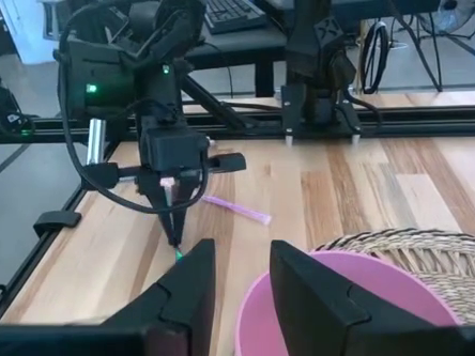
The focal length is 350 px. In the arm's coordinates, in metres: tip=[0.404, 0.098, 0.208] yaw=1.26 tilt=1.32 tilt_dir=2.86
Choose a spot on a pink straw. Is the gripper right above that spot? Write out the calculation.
Pink straw: at (236, 209)
Where the gripper would land: below the image
Error right in the image ≈ 0.003 m
Error up in the image ≈ 0.290 m
Image right, in the arm's axes = (cos(yaw), sin(yaw)) = (cos(1.26), sin(1.26)) = (0.306, 0.952)
Image up, in the arm's axes = (-sin(yaw), cos(yaw)) = (-0.952, 0.306)
Move = error right · image right + error up · image up = 0.003 · (0.306, 0.952) + 0.290 · (-0.952, 0.306) = (-0.275, 0.092) m
Target = tip + move = (0.404, 0.098) + (-0.275, 0.092) = (0.129, 0.190) m
Length of the move = √((-0.275)² + 0.092²) = 0.290 m
Lined up (within 0.02 m)? 0.290 ≥ 0.02, so no
